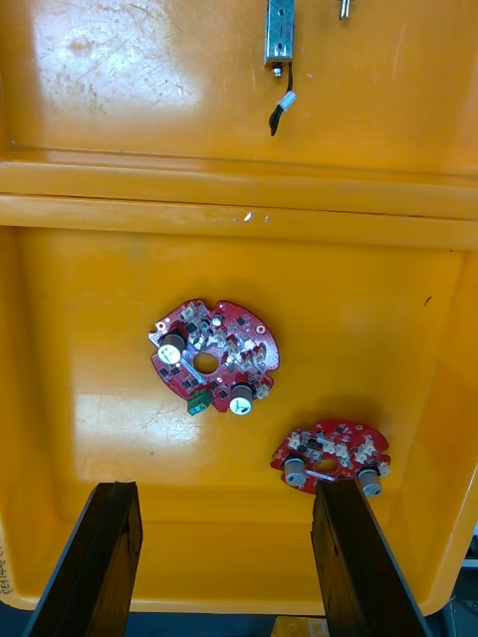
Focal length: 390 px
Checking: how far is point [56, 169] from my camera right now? 7.2 inches
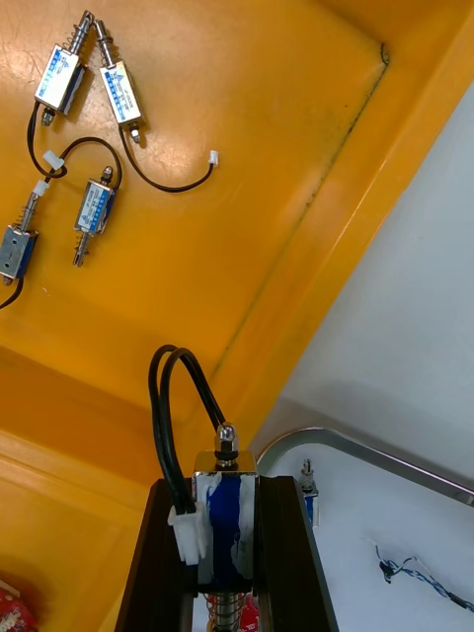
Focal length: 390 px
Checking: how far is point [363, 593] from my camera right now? 12.7 inches
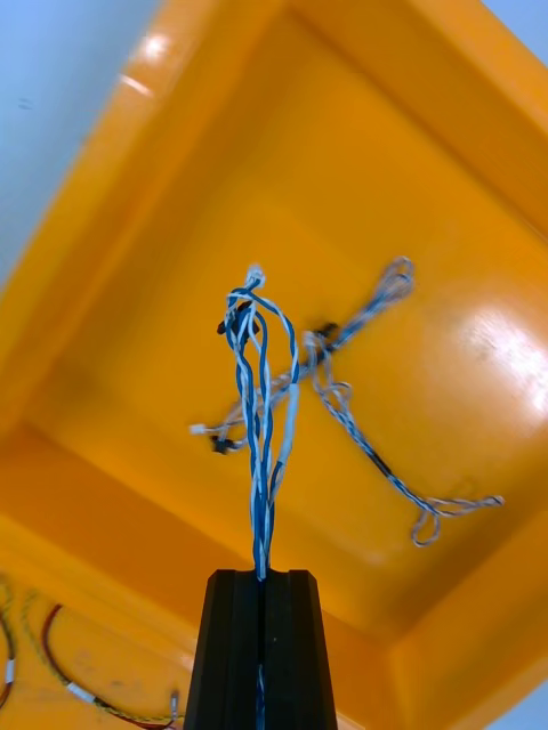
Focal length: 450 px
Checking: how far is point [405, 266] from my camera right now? 9.5 inches
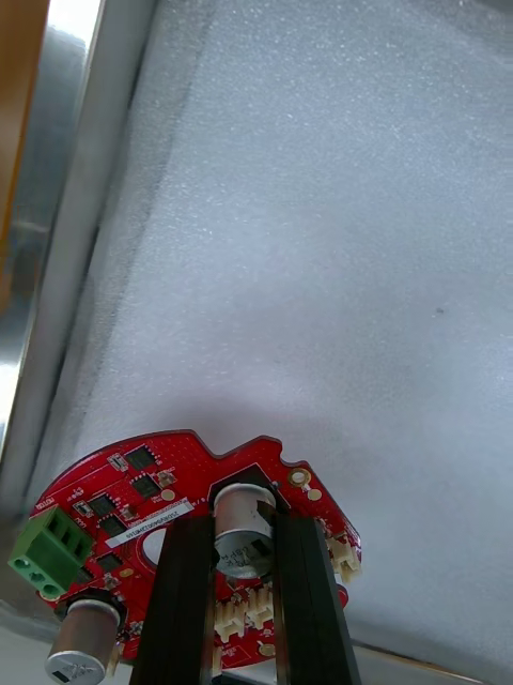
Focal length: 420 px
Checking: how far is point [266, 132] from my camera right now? 4.6 inches
